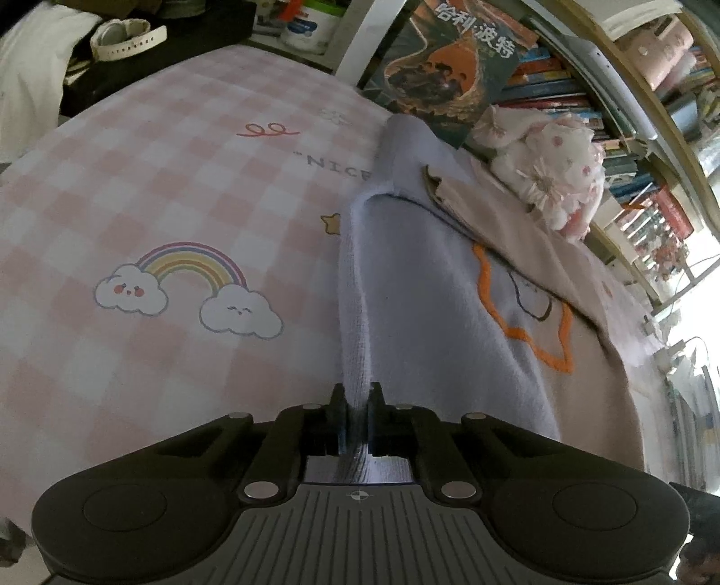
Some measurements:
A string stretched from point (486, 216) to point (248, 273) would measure 0.242 metres.
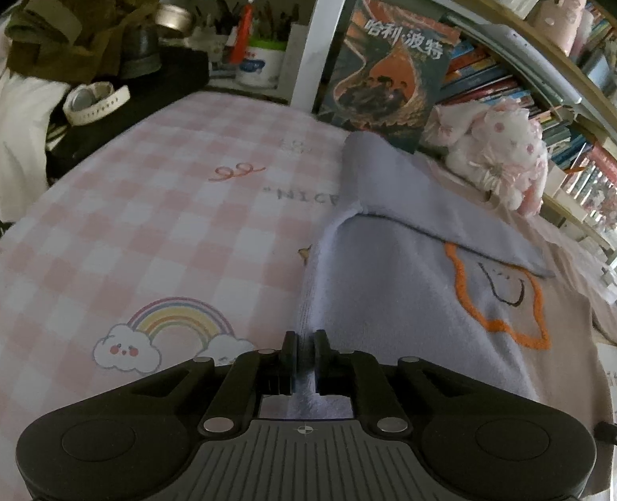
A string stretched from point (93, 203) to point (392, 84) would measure 0.414 metres.
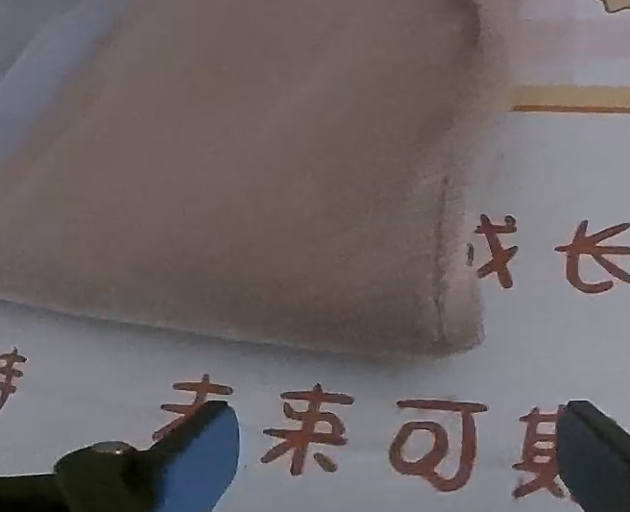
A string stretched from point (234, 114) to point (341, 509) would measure 0.143 metres.
